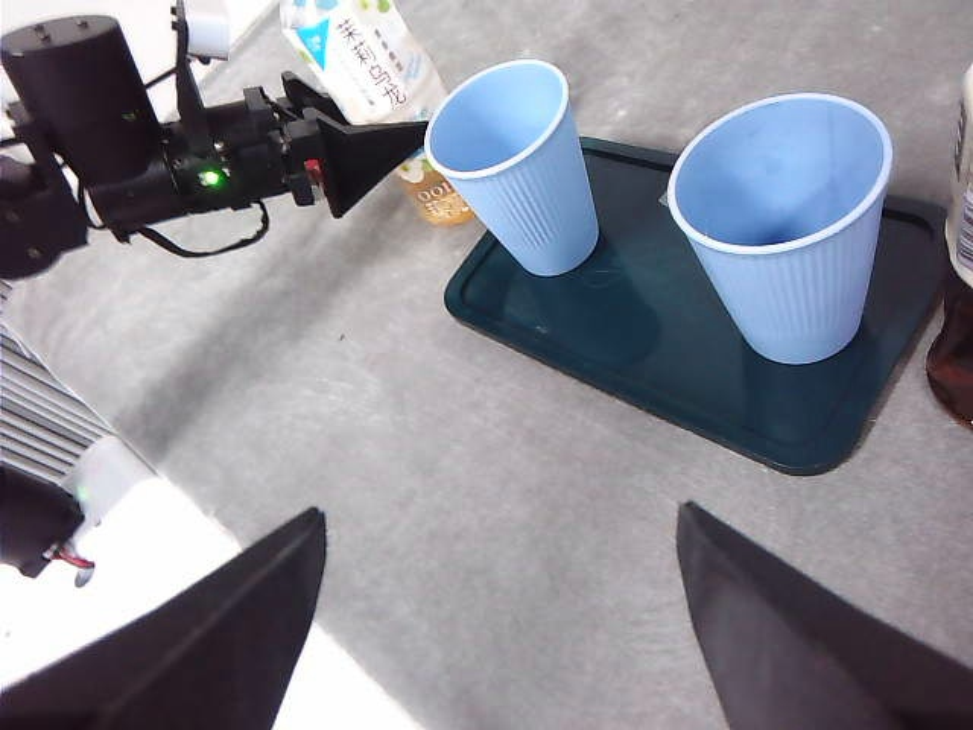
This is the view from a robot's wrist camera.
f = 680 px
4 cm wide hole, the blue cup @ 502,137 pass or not Nope
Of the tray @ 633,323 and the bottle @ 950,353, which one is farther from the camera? My answer is the tray.
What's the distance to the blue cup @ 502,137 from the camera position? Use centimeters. About 41.1 cm.
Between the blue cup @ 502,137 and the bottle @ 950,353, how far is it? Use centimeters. It's about 26.0 cm.
